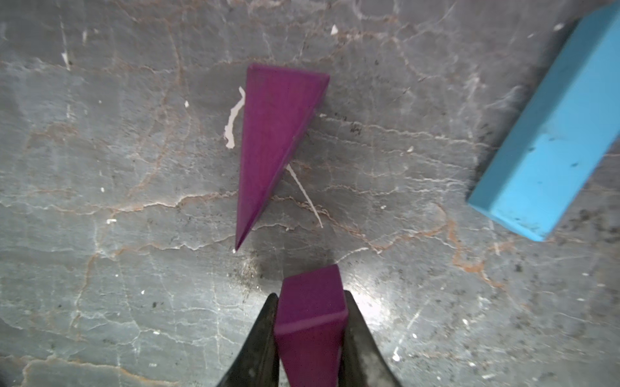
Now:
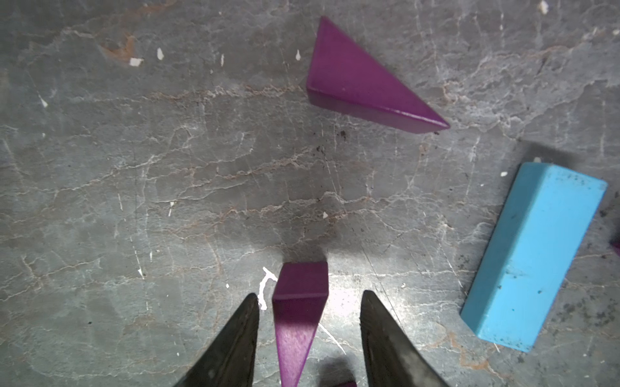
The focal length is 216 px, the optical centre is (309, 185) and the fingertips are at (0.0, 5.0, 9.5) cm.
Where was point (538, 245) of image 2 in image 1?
[588, 102]
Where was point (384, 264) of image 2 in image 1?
[394, 115]
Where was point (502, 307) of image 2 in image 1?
[528, 178]
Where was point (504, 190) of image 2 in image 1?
[554, 47]
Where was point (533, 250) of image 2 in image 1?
[581, 107]
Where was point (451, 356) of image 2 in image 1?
[444, 252]
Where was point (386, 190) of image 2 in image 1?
[418, 15]
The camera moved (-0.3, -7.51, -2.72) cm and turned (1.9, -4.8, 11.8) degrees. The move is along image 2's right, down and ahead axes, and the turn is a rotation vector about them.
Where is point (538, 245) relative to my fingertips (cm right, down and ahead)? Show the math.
Match in image 1: (588, 102)
Lens distortion: small
Without the rotation = (588, 102) rotated by (-1.9, 4.8, -11.8) degrees = (610, 38)
Parallax in y = 38 - 245 = -207 px
Pixels from centre = 38 - 185 = -147 px
Depth = (focal length * move down - pixels from centre * move ahead) / parallax = (216 * (-7.51) - (-147) * (-2.72)) / (-207) = (-1622.16 - 399.84) / (-207) = -2022 / (-207) = 9.8 cm
Right of the camera = (x - centre x) * depth / focal length = (538 - 309) * 9.8 / 216 = 10.4 cm
Down from the camera = (y - centre y) * depth / focal length = (245 - 185) * 9.8 / 216 = 2.7 cm
Offset = (right, down, depth) - fingertips = (10.4, 2.7, 9.8) - (0.0, 5.0, 9.5) = (10.4, -2.3, 0.3) cm
If I closed now, would that point be between the fingertips? no
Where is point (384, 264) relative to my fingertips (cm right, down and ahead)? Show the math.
Match in image 1: (394, 115)
Lens distortion: small
Without the rotation = (394, 115) rotated by (-1.9, 4.8, -11.8) degrees = (398, 102)
Parallax in y = 102 - 264 = -162 px
Pixels from centre = 102 - 185 = -83 px
Depth = (focal length * move down - pixels from centre * move ahead) / parallax = (216 * (-7.51) - (-83) * (-2.72)) / (-162) = (-1622.16 - 225.76) / (-162) = -1847.92 / (-162) = 11.4 cm
Right of the camera: about 4.0 cm
Down from the camera: about 3.9 cm
Offset = (right, down, depth) - fingertips = (4.0, 3.9, 11.4) - (0.0, 5.0, 9.5) = (4.0, -1.1, 1.9) cm
If I closed now, would that point be between the fingertips? no
